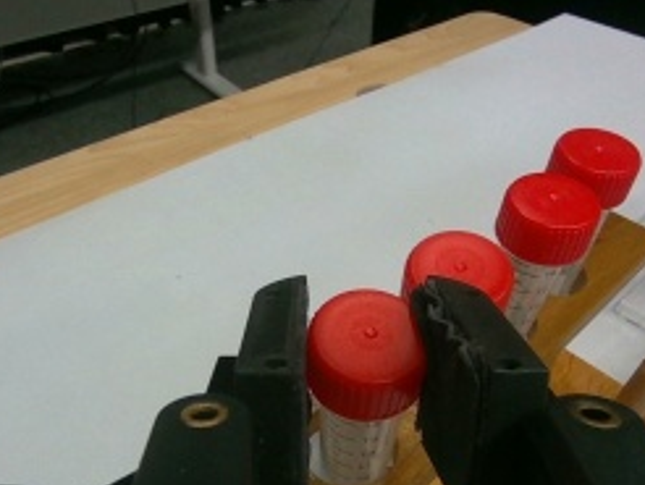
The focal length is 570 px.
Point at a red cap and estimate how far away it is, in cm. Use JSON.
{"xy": [363, 342], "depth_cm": 8.4}
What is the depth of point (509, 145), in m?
0.40
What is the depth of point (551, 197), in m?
0.12
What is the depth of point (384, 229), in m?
0.33
